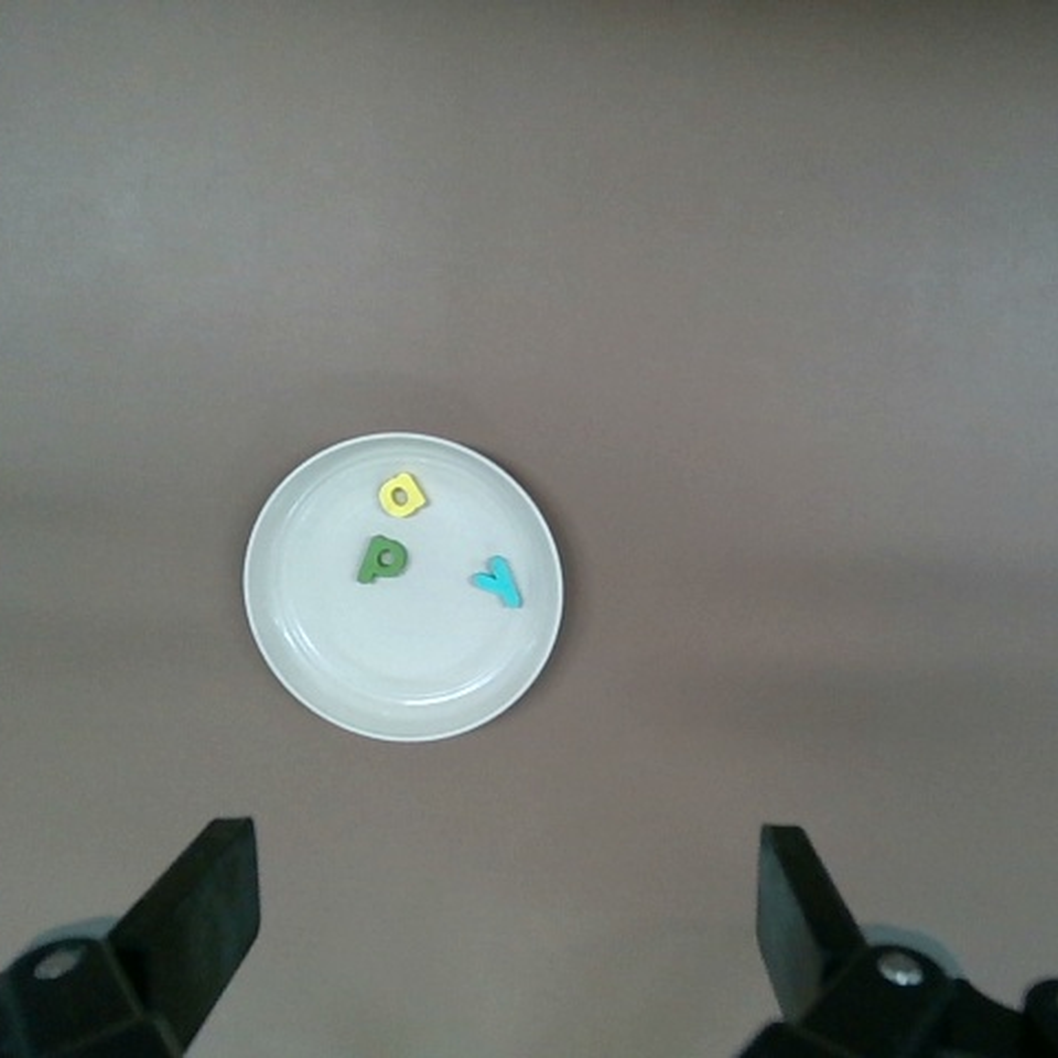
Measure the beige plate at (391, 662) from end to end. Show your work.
True span: about 20.0 cm
Opposite edges: (243, 587), (563, 587)
Span in pixels = 563 - 243 = 320 px
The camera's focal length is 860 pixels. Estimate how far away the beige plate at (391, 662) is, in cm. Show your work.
Distance = focal length * true span / span in pixels = 860 * 20.0 / 320 = 53.8 cm
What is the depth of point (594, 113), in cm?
50.2
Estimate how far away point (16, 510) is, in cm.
54.8
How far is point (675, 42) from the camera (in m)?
0.495
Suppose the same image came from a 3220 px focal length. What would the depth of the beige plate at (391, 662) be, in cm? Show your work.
Distance = focal length * true span / span in pixels = 3220 * 20.0 / 320 = 201.2 cm
